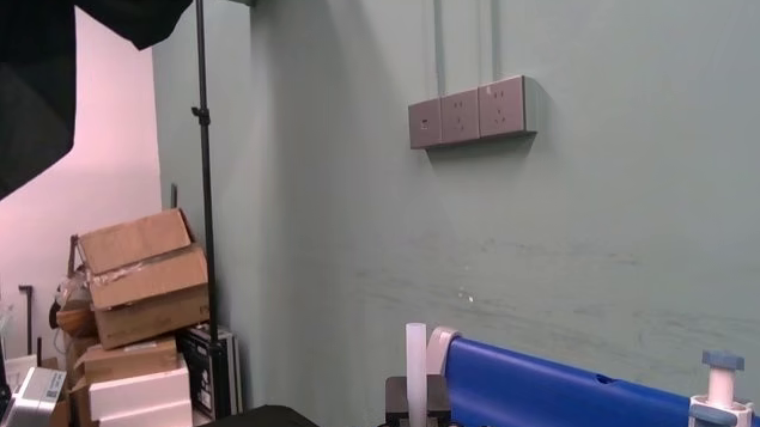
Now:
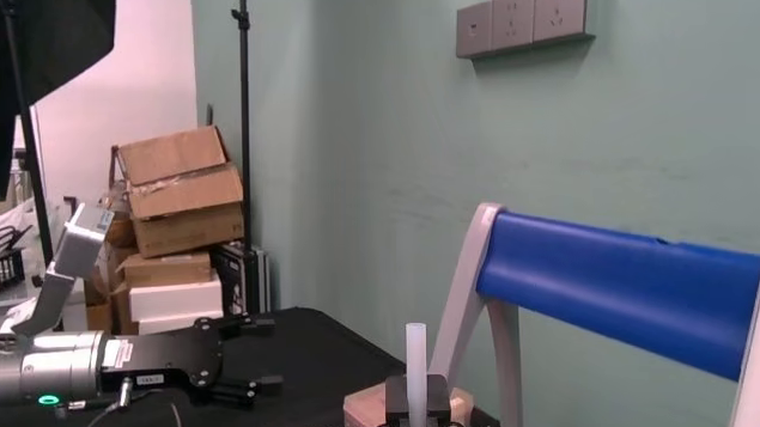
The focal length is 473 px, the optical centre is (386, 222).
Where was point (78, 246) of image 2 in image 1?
[26, 419]
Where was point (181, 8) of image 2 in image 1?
[143, 92]
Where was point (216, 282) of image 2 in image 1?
[182, 370]
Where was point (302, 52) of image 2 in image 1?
[263, 137]
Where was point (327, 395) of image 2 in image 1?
out of view
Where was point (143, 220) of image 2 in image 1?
[104, 310]
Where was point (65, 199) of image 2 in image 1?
[20, 288]
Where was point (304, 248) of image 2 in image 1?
[273, 329]
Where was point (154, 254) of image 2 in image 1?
[117, 344]
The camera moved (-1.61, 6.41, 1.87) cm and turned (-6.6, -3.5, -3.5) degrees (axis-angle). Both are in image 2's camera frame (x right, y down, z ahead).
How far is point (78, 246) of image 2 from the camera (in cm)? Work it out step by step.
Same point in image 1: (26, 419)
Lens distortion: small
Corrected for the turn = (26, 419) rotated by (6.6, 3.5, 3.5) degrees = (73, 332)
Disparity in y = 332 − 246 = 86 px
Pixels from centre = 332 − 222 = 110 px
Depth = (focal length × move down − pixels from centre × move ahead) / disparity = (473 × 6.41 − 110 × 1.87) / 86 = (3031.93 − 205.7) / 86 = 2826.23 / 86 = 32.9 cm
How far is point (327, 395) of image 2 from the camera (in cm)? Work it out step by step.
Same point in image 1: out of view, so can't triangulate
Depth ≈ 59.9 cm
